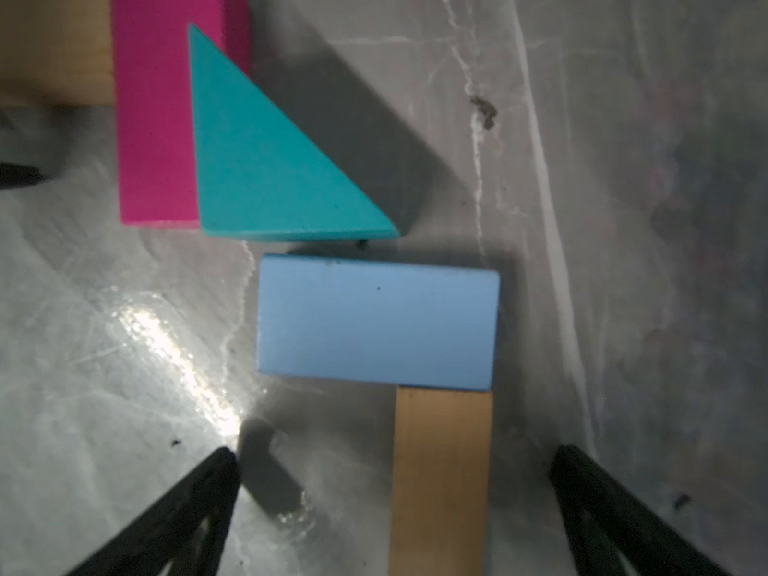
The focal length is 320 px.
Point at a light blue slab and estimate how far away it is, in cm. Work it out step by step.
Pixel: (352, 320)
Opposite edges: (258, 313), (495, 331)
Size in the image = √((495 - 258)² + (331 - 313)²) = 238 px
Real size ≈ 5.8 cm
Distance = focal length × real size / size in the image = 320 × 5.8 / 238 = 7.8 cm
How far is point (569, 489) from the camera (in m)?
0.089
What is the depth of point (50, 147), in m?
0.093
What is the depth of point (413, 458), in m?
0.081
